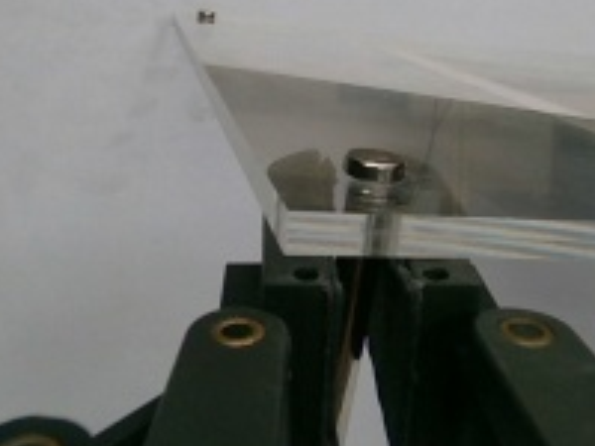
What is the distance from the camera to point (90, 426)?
0.491 feet

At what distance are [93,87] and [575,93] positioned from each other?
0.751 ft

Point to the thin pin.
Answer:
(355, 316)

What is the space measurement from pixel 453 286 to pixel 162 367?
0.105m

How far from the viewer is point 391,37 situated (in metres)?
0.328

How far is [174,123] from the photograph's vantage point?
0.788 feet

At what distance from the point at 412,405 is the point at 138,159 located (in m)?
0.161

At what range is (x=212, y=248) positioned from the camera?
0.199m

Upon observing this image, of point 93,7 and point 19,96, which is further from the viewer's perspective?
point 93,7

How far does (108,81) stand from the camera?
251 mm

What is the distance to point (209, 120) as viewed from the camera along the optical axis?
246 mm

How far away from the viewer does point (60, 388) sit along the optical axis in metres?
0.156

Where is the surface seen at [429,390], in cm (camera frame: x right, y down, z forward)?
(1.7, 2.1, 8.3)

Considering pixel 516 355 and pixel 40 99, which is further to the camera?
pixel 40 99

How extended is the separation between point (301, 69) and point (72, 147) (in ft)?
0.365

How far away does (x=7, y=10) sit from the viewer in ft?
0.900

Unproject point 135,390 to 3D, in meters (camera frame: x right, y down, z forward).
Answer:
(-0.040, 0.041, 0.160)

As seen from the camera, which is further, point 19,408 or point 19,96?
point 19,96
